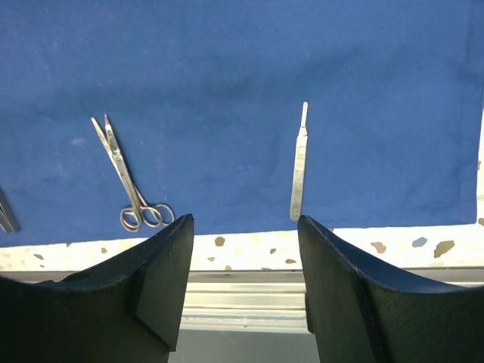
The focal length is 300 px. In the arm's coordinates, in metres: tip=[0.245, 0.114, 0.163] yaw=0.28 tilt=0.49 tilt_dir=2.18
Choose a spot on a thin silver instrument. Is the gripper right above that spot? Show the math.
Thin silver instrument: at (301, 141)
Where the gripper would land: (273, 141)
Offset right in the picture ≈ 0.026 m
Offset up in the picture ≈ 0.001 m
Picture right, in the arm's axes = (cos(yaw), sin(yaw)) = (cos(0.28), sin(0.28)) = (0.961, 0.276)
Picture up, in the arm's axes = (-sin(yaw), cos(yaw)) = (-0.276, 0.961)
Move = offset right × picture right + offset up × picture up = 0.026 × (0.961, 0.276) + 0.001 × (-0.276, 0.961) = (0.025, 0.008) m
Goal = tip + move = (0.245, 0.114) + (0.025, 0.008) = (0.270, 0.122) m
Distance to move = √(0.025² + 0.008²) = 0.026 m
Lined up (within 0.02 m)? 0.026 ≥ 0.02, so no
